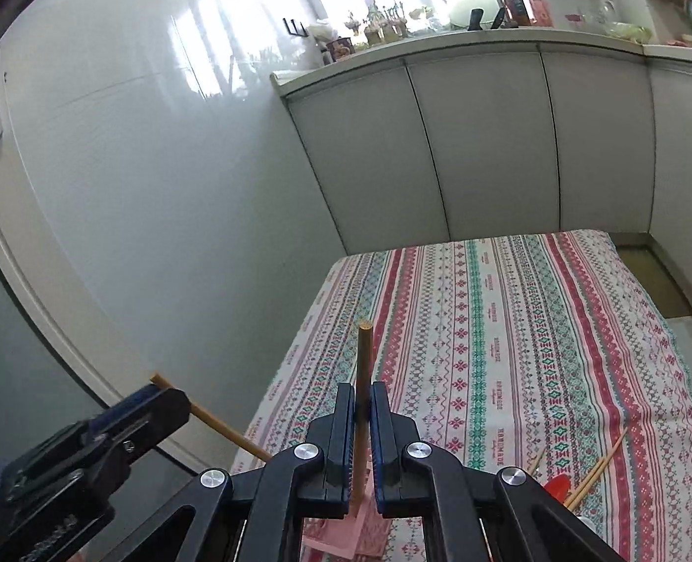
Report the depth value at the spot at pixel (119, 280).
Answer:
Roughly 40.5 cm
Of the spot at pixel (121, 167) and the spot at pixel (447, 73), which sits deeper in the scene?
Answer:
The spot at pixel (447, 73)
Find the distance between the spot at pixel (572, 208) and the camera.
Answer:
Roughly 79.8 cm
